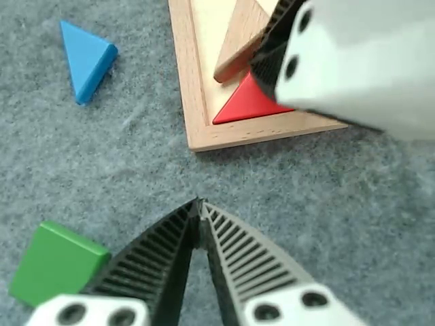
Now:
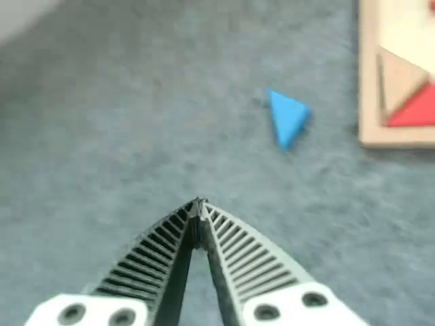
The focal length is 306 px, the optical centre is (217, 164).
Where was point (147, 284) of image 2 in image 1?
on the gripper
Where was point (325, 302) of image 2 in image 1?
on the gripper
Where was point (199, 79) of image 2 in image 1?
out of view
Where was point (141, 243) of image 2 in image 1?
on the gripper
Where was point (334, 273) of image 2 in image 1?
hidden
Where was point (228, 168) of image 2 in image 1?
[12, 132]
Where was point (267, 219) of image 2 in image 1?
[66, 198]
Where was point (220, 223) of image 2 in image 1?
on the gripper
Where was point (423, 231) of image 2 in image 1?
[241, 191]
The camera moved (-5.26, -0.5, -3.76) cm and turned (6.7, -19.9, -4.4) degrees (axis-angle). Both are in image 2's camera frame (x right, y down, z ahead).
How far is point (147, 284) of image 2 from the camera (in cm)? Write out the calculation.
Match in image 1: it moves with the camera, so can't triangulate
Depth ≈ 8.5 cm
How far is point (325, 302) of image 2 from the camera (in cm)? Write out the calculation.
Match in image 1: it moves with the camera, so can't triangulate
Depth ≈ 7.3 cm
